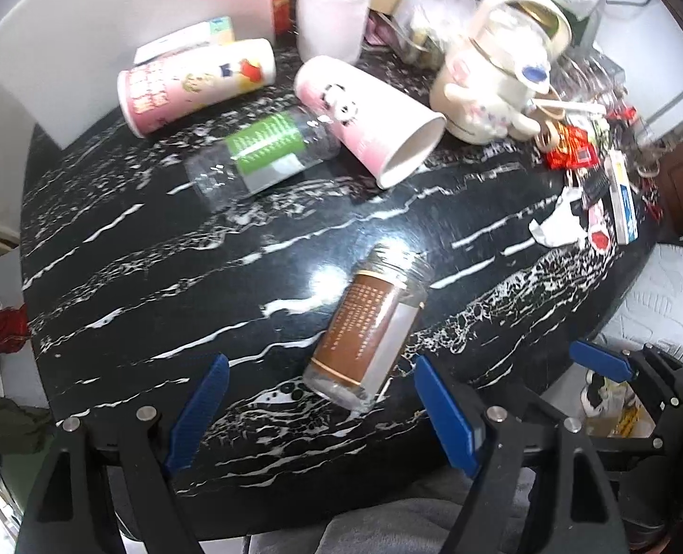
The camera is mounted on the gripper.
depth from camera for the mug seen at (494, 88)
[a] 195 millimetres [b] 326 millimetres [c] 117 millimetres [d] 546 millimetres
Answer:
[a] 195 millimetres
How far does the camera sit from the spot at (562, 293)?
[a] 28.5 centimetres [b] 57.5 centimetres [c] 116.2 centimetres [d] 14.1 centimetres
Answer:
[a] 28.5 centimetres
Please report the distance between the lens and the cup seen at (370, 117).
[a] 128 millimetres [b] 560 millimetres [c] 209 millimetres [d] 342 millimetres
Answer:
[c] 209 millimetres
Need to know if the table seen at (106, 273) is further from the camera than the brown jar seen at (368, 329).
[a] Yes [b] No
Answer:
[a] Yes
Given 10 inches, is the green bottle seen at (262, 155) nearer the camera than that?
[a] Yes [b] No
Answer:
[a] Yes
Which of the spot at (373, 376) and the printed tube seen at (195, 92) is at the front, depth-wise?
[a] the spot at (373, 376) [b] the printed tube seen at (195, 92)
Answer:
[a] the spot at (373, 376)
